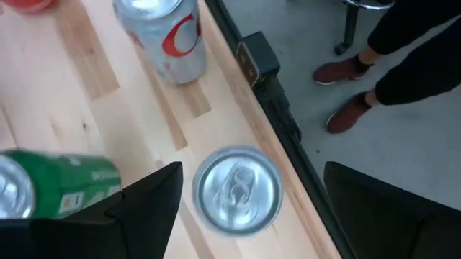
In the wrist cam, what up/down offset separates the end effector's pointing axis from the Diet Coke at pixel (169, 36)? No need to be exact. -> up: 6 centimetres
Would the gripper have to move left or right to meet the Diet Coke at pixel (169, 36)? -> left
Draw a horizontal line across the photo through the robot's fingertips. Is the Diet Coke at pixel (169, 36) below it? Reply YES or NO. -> NO
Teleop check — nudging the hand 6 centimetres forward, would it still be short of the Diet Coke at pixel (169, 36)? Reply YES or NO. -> YES
